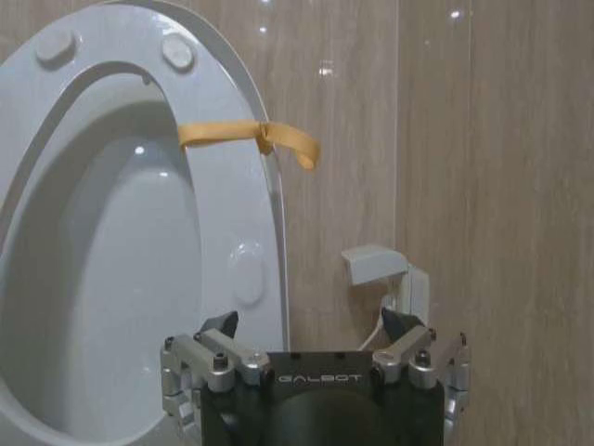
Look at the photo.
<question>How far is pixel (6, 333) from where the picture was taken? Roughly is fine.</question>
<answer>About 0.29 m</answer>
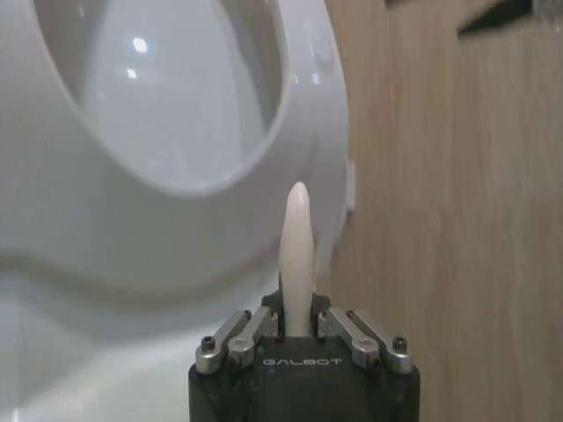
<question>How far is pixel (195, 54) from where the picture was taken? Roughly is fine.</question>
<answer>About 0.33 m</answer>
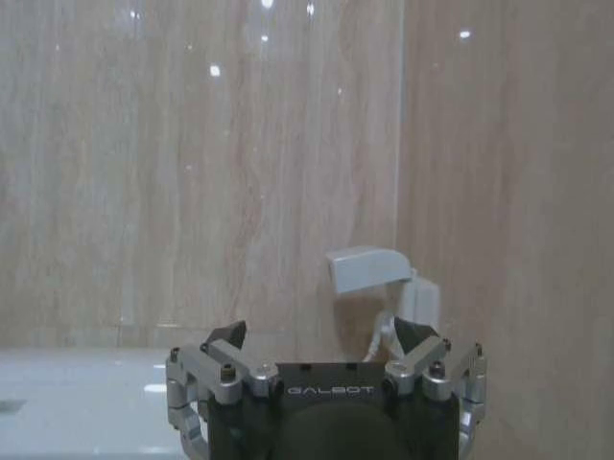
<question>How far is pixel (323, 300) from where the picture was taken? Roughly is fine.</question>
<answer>About 0.54 m</answer>
